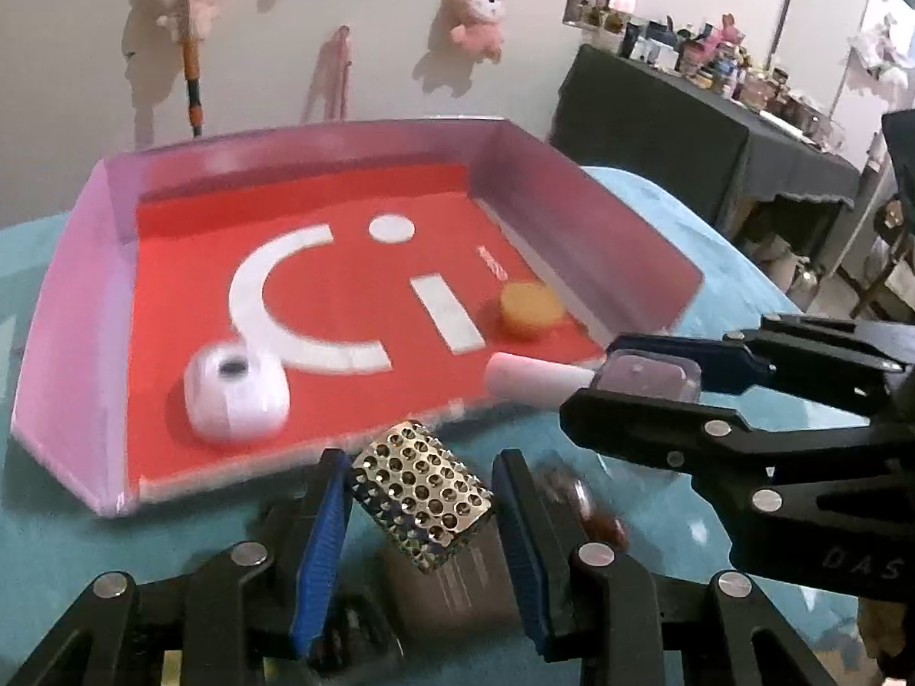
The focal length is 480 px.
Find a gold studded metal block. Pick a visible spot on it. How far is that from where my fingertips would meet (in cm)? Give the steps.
Where the fingertips would meet: at (418, 466), depth: about 13.1 cm
Gold studded metal block: at (412, 485), depth: about 10.3 cm
Forward = object depth - fingertip depth = 10.3 - 13.1 = -2.8 cm
Right of the fingertips: about -0.1 cm
Down from the fingertips: about -0.3 cm
Straight-line distance = sqrt(forward^2 + right^2 + down^2) = sqrt((-2.8)^2 + (-0.1)^2 + (-0.3)^2) = 2.8 cm
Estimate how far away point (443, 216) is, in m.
0.35
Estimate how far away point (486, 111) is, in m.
1.35
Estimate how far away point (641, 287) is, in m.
0.27
